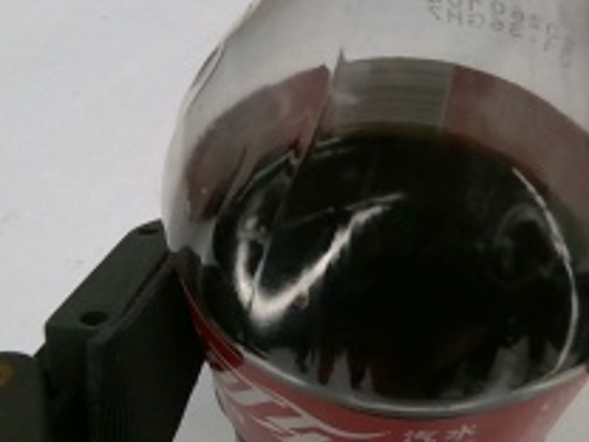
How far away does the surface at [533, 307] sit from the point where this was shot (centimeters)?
I'd say 6.8 centimeters.

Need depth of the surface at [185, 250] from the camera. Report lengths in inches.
Somewhere near 3.2 inches.

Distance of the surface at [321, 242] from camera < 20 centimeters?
yep

